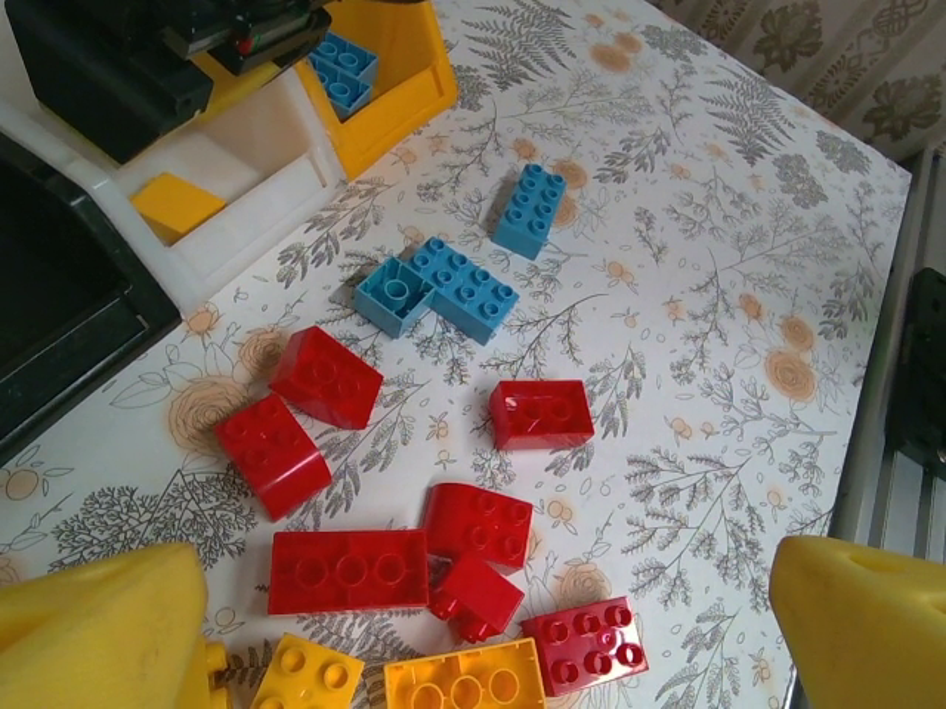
Input: Sweeping left in the camera image, does the gripper travel toward or away from the blue brick seen at x=345, y=65?
A: toward
B: away from
Output: A
Input: If the robot collected items in top-down order as shown in the photo, which of the blue brick seen at x=345, y=65 or the orange-yellow brick seen at x=463, y=683 would be collected later?
A: the orange-yellow brick
B: the blue brick
Output: A
Input: Pulled directly away from the camera, would the orange-yellow brick seen at x=463, y=683 lead the way ahead of the blue brick seen at x=345, y=65?
A: no
B: yes
Output: A
